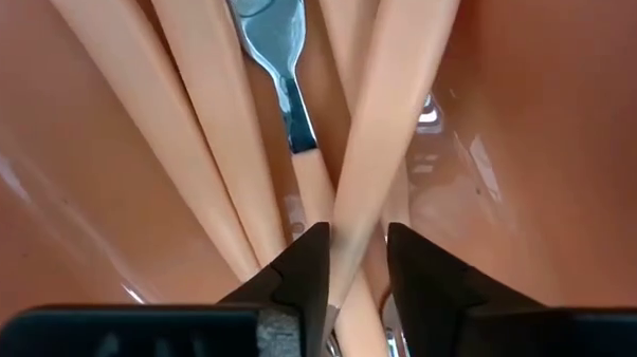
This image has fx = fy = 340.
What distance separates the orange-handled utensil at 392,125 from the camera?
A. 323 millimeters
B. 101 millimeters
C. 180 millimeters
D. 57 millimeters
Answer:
B
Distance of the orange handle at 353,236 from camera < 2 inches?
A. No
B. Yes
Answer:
A
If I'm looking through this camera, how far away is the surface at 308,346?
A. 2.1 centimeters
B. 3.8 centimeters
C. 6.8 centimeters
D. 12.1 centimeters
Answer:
C
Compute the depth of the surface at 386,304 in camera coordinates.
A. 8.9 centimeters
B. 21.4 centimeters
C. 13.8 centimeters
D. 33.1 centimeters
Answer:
C
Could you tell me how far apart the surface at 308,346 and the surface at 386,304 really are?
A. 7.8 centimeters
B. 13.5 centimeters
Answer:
A
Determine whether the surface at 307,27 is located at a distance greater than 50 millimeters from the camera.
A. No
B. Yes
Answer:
B
